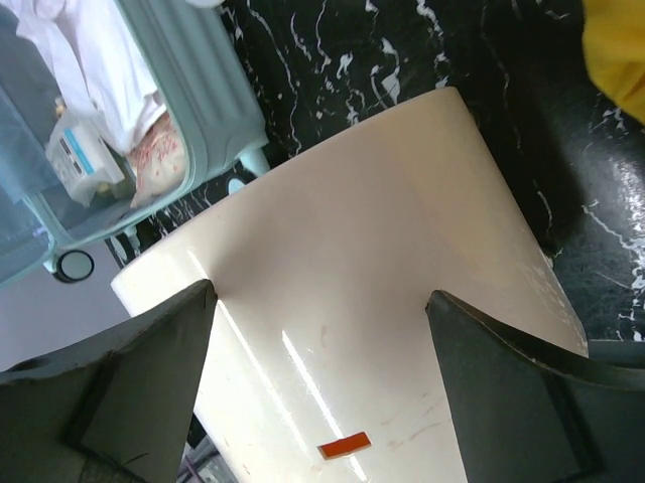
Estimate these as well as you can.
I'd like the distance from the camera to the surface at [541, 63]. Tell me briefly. Estimated at 0.264 metres.
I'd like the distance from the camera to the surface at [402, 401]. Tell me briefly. Estimated at 0.149 metres.
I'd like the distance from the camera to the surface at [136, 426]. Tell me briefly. Estimated at 0.084 metres.
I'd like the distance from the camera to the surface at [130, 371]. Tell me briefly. Estimated at 0.082 metres.
